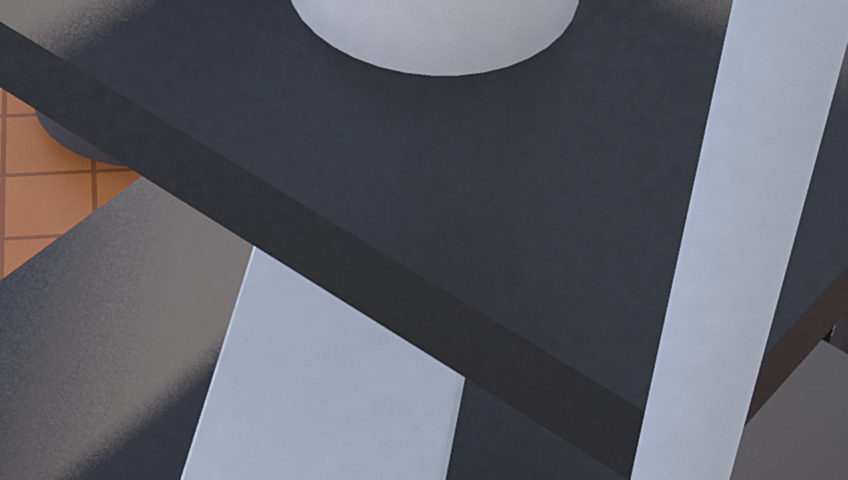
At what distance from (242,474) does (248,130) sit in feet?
0.473

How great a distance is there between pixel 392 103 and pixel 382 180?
21 millimetres

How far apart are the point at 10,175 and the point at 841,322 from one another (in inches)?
14.48

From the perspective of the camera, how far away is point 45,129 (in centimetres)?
87.6

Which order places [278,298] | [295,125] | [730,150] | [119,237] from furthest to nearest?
[119,237]
[278,298]
[295,125]
[730,150]

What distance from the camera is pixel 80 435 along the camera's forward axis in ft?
1.713

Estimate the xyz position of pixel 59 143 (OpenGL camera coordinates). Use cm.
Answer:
(-15.9, 4.2, -87.1)

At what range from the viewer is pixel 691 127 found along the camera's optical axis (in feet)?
1.193

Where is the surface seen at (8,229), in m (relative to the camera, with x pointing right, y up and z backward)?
(-0.175, 0.004, -0.838)

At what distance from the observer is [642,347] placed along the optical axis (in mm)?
324

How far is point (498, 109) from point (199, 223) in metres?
0.231

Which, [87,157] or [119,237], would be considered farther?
[87,157]

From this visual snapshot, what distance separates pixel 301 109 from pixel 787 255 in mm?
114

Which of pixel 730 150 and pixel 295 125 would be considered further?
pixel 295 125

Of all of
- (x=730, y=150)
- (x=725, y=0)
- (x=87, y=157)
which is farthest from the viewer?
(x=87, y=157)

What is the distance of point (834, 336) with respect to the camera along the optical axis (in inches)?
27.85

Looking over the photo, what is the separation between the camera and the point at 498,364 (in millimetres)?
333

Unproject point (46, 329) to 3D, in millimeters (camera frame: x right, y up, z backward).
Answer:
(-104, -25, -548)

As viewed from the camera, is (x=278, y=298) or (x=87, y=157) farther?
(x=87, y=157)

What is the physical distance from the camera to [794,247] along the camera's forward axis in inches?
13.51

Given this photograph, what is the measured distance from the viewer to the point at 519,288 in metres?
0.332

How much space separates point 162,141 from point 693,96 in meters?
0.098

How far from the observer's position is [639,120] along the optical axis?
36.4 cm
